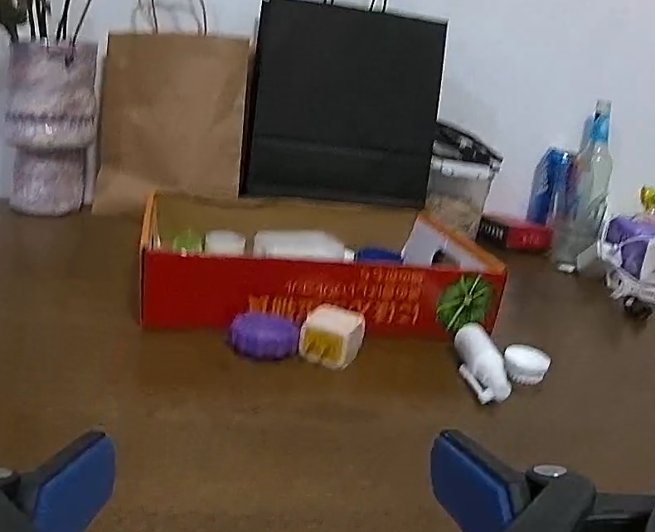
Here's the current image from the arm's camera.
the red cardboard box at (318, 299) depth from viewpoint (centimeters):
51.8
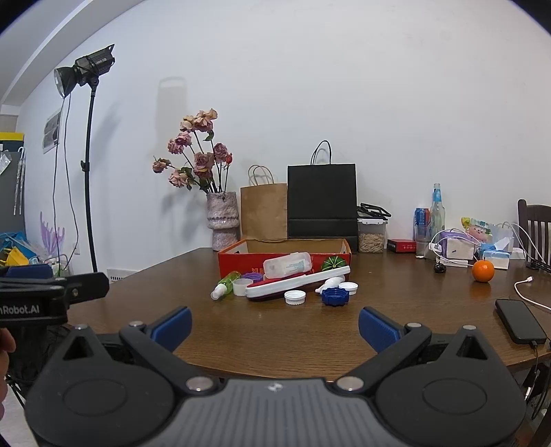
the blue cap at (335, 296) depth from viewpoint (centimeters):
46.2
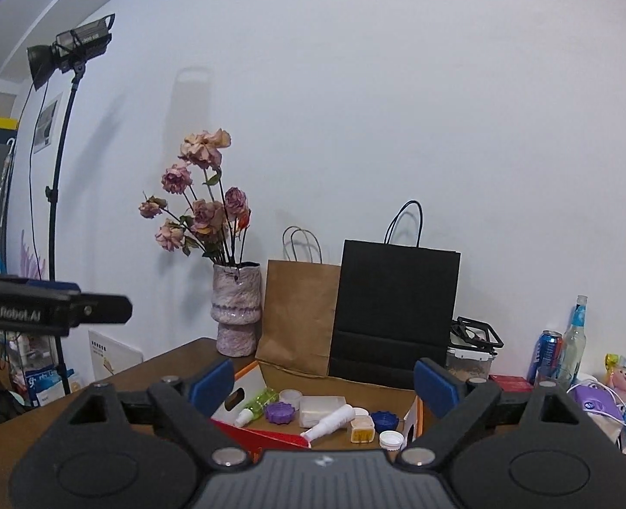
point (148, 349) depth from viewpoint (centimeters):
107.0
